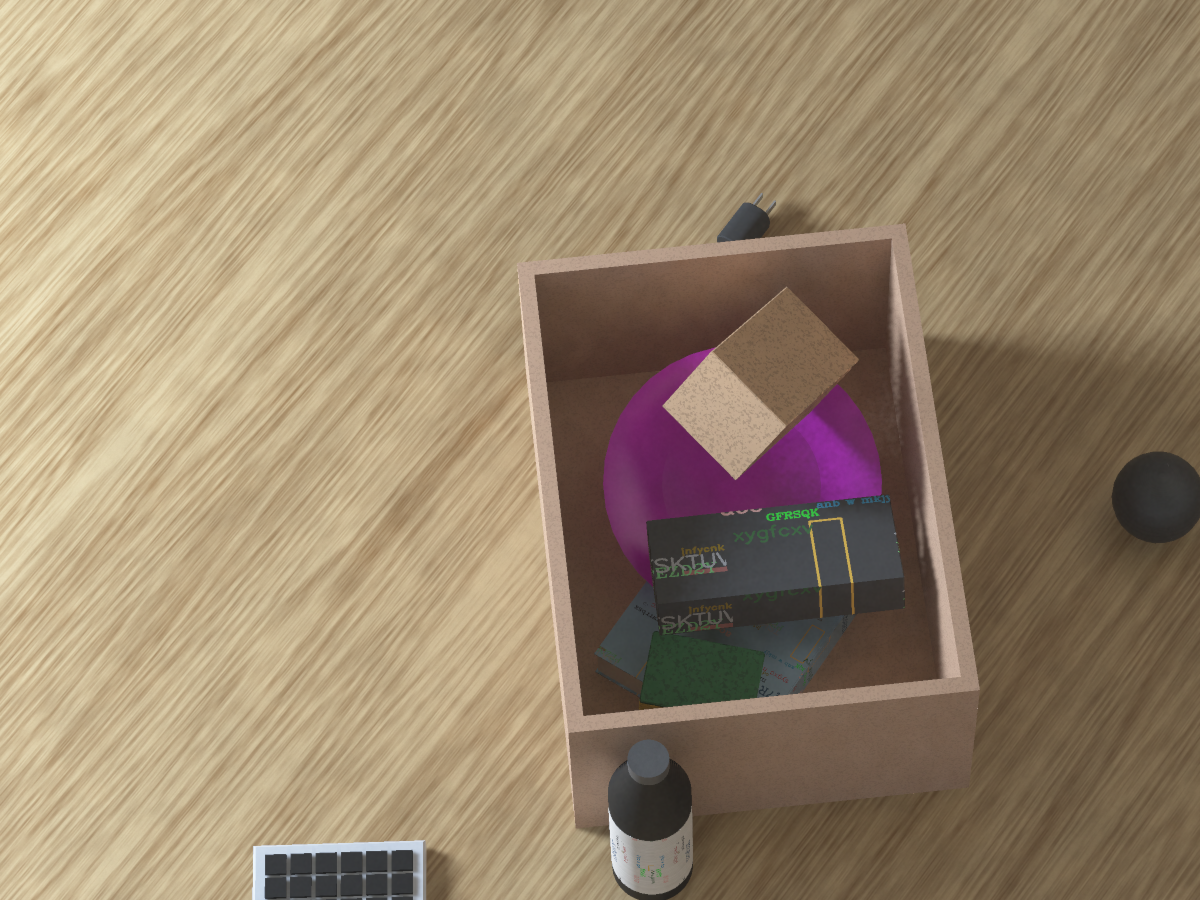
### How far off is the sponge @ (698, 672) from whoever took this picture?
The z-distance from the camera to the sponge @ (698, 672) is 3.34 metres.

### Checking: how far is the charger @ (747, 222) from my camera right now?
As far as I can tell, the charger @ (747, 222) is 3.59 metres from the camera.

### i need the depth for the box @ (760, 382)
The distance from the camera to the box @ (760, 382) comes out to 3.32 metres.

